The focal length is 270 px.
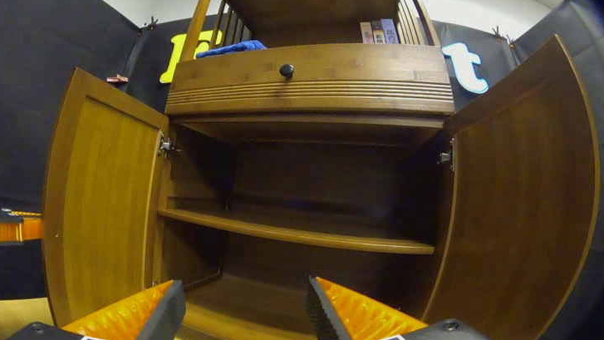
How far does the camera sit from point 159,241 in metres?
0.508

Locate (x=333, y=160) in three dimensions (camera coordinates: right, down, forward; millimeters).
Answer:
(98, -34, 820)

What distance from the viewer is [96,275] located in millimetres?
324

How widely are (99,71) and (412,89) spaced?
1.265 m

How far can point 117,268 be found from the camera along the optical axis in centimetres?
38.0

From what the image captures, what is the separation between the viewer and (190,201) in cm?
63.1

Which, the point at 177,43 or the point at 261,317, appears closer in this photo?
the point at 261,317

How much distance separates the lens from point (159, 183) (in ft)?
1.675

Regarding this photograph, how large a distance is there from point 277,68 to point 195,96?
0.189m

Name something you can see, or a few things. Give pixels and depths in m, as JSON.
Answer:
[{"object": "brown wooden shoe cabinet", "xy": [310, 86], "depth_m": 0.466}, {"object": "blue cloth", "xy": [231, 48], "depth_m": 0.562}]

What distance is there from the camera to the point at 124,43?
102.0 cm

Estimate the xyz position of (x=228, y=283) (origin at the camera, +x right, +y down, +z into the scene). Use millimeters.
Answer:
(-227, 434, 790)

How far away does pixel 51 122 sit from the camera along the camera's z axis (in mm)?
677

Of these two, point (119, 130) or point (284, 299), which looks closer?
point (119, 130)

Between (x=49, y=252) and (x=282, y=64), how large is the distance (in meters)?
0.553

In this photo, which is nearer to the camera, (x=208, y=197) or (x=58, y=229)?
(x=58, y=229)

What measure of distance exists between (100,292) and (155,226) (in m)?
0.210

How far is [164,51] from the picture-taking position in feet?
3.629
